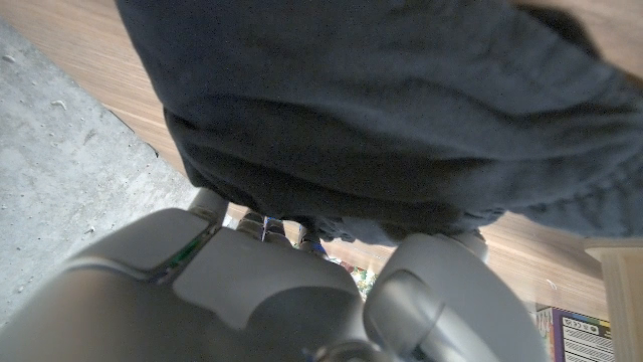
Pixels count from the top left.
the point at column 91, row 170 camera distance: 29.4 centimeters.
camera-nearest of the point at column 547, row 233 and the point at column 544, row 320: The point at column 547, row 233.
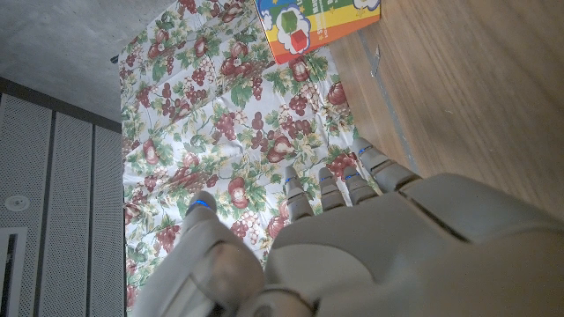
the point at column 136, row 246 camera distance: 65.3 centimeters.
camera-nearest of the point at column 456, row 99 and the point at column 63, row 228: The point at column 456, row 99.
